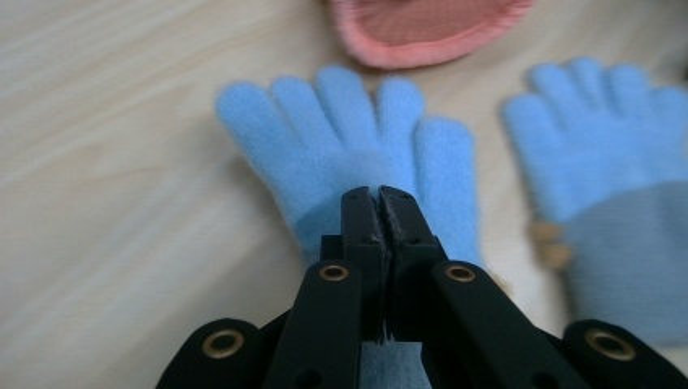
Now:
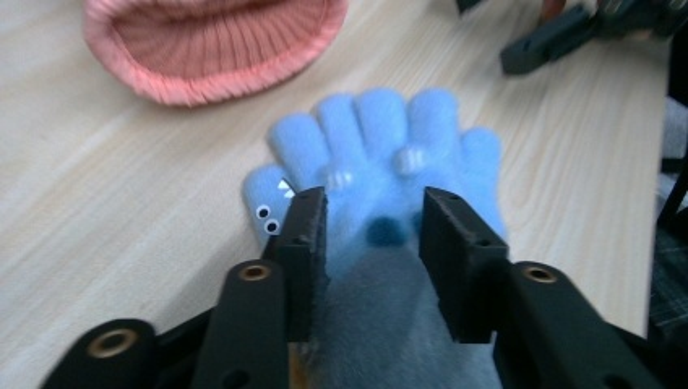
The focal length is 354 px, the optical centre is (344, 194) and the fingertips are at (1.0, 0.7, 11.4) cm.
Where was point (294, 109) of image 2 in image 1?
[468, 84]
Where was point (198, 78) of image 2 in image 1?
[400, 45]
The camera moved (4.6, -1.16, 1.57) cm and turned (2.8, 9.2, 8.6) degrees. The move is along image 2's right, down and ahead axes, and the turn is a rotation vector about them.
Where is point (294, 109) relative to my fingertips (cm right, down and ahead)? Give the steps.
Same point in image 1: (468, 84)
Lens distortion: small
With the camera's turn undone = (468, 84) rotated by (-2.8, -9.2, -8.6) degrees = (391, 94)
Shift in x = 391 - 294 = 97 px
Pixels from centre = 391 - 344 = 47 px
Depth = (focal length * move right - pixels from centre * move ahead) / shift = (354 * 4.6 - 47 * 1.57) / 97 = (1628.4 - 73.79) / 97 = 1554.61 / 97 = 16.0 cm
Right of the camera = (x - centre x) * depth / focal length = (294 - 344) * 16.0 / 354 = -2.3 cm
Down from the camera = (y - centre y) * depth / focal length = (109 - 194) * 16.0 / 354 = -3.8 cm
From the fingertips = (right, down, depth) - fingertips = (-2.3, -3.8, 16.0) - (1.0, 0.7, 11.4) = (-3.3, -4.5, 4.6) cm
If I closed now, would that point be between the fingertips? no
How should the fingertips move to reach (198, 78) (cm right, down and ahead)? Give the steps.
Same point in image 1: (400, 45)
Lens distortion: small
With the camera's turn undone = (400, 45) rotated by (-2.8, -9.2, -8.6) degrees = (321, 64)
Shift in x = 321 - 198 = 123 px
Pixels from centre = 321 - 344 = -23 px
Depth = (focal length * move right - pixels from centre * move ahead) / shift = (354 * 4.6 - (-23) * 1.57) / 123 = (1628.4 - (-36.11)) / 123 = 1664.51 / 123 = 13.5 cm
Right of the camera = (x - centre x) * depth / focal length = (198 - 344) * 13.5 / 354 = -5.6 cm
Down from the camera = (y - centre y) * depth / focal length = (78 - 194) * 13.5 / 354 = -4.4 cm
From the fingertips = (right, down, depth) - fingertips = (-5.6, -4.4, 13.5) - (1.0, 0.7, 11.4) = (-6.6, -5.1, 2.1) cm
If I closed now, would that point be between the fingertips? no
